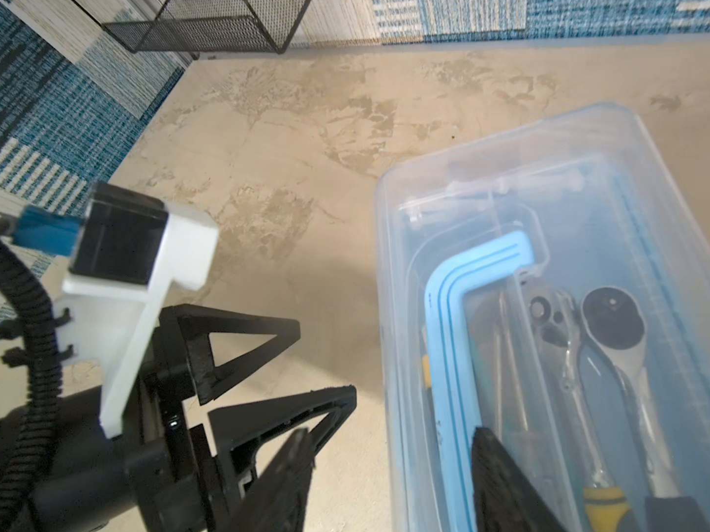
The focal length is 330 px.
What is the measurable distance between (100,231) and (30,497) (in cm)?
10.2

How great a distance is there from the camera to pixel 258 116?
50.4 centimetres

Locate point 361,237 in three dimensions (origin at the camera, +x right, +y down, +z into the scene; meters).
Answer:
(0.008, -0.028, 0.344)

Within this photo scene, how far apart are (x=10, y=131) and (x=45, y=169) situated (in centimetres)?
6.0

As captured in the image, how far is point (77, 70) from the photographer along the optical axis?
598mm

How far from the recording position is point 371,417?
0.880 feet

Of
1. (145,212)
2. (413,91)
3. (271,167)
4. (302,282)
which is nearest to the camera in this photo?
(145,212)

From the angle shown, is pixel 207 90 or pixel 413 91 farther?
pixel 207 90

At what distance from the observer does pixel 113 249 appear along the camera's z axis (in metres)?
0.135

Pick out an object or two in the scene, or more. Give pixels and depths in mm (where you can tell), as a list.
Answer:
- blue handle (456, 298): 154 mm
- clear lid (690, 227)

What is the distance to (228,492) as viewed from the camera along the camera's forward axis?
14.4 cm

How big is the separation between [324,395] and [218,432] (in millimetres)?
54

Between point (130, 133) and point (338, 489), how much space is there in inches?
27.87

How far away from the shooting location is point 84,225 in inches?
5.12

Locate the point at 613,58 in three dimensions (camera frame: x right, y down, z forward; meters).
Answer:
(0.256, -0.192, 0.299)

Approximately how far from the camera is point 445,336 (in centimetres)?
15.0

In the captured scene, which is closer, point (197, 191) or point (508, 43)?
point (508, 43)

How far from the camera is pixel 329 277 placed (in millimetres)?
339
